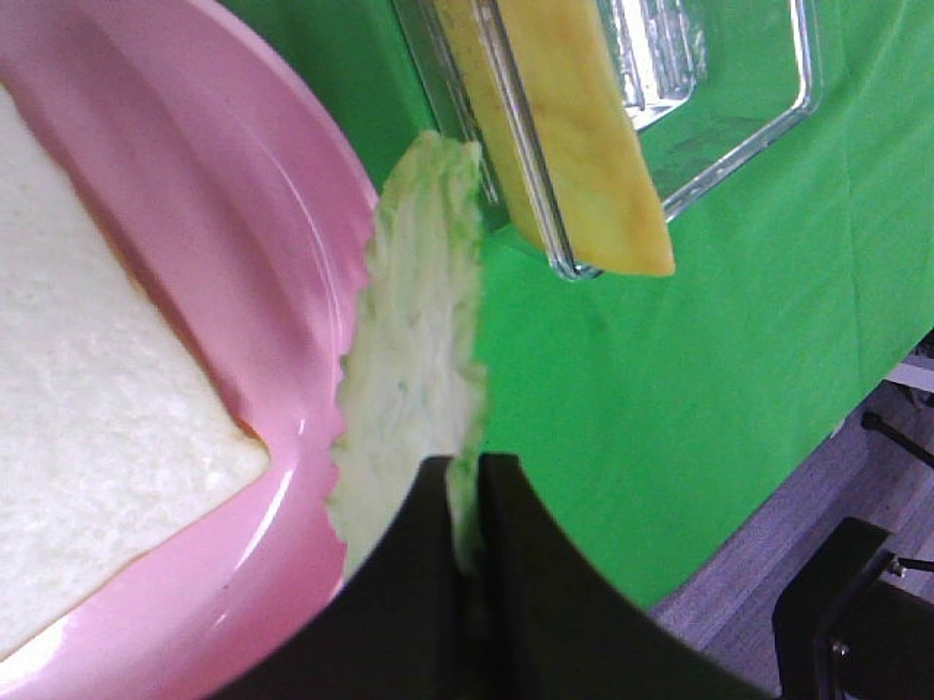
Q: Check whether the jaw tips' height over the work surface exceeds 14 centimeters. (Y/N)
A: N.
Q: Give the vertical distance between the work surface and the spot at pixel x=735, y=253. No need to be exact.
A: 0 centimeters.
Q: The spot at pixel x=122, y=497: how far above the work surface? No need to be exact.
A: 3 centimeters.
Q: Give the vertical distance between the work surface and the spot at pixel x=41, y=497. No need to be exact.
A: 3 centimeters.
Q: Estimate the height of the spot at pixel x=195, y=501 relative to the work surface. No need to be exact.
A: 3 centimeters.
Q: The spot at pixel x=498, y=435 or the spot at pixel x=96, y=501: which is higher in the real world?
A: The spot at pixel x=96, y=501.
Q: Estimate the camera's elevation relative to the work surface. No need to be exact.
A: 19 centimeters.
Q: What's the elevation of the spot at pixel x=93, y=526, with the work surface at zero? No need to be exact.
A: 3 centimeters.
